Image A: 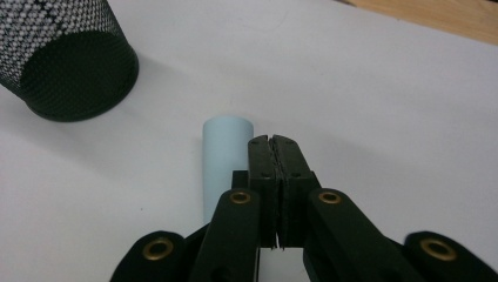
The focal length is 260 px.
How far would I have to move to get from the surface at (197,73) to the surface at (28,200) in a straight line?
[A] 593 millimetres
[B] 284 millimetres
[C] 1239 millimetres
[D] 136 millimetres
D
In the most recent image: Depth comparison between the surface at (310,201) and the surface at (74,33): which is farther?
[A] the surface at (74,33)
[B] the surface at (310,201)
A
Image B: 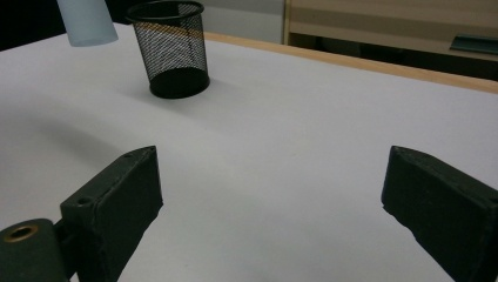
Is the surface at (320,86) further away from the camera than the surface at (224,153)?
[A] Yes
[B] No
A
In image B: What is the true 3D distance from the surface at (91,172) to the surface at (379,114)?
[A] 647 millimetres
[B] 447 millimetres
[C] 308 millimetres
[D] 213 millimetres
C
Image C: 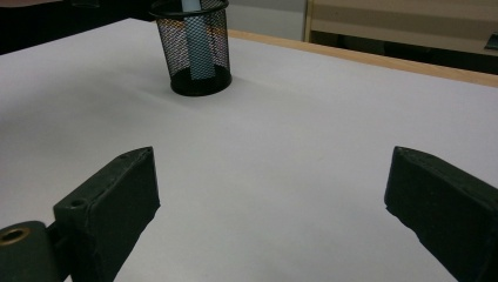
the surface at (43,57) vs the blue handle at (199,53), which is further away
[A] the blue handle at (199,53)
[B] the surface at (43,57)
B
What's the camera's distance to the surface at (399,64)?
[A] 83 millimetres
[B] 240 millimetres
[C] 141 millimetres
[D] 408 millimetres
D
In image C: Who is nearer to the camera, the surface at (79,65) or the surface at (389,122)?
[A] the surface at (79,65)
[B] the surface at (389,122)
B
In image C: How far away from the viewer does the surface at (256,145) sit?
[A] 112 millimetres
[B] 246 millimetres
B
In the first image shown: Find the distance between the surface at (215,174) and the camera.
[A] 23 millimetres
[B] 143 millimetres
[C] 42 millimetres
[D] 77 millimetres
B
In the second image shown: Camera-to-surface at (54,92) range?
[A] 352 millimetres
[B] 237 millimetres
A
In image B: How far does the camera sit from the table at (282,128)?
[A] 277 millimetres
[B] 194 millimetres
A
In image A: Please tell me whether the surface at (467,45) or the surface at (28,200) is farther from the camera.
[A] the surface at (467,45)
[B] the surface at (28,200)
A
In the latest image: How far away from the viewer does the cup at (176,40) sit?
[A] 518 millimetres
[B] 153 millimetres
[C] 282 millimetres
C
